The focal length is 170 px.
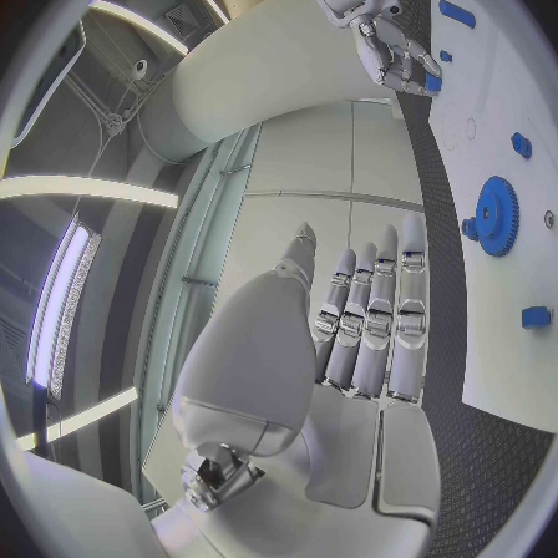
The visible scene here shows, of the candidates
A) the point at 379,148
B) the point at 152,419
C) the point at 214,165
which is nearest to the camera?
the point at 379,148

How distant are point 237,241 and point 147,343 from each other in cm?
118.2

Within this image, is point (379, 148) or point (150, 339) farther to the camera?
point (150, 339)

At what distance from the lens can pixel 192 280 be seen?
174.3 cm

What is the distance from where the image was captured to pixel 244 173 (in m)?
1.78

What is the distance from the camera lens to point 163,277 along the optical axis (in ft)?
4.75

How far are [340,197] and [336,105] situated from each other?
0.69m

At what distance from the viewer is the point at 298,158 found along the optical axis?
40.16 inches

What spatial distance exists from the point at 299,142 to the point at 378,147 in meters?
0.53

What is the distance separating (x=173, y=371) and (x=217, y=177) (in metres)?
1.89

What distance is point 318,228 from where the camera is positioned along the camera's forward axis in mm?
889

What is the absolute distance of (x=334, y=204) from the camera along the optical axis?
2.871ft

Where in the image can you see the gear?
[496, 214]

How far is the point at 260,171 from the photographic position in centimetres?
113.6

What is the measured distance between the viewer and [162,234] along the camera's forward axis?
1.34 metres

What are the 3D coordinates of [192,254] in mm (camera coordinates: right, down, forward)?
(-985, -224, 1786)

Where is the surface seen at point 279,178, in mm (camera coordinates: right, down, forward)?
(0, -533, 1053)

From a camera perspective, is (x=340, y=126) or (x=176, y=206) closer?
(x=340, y=126)
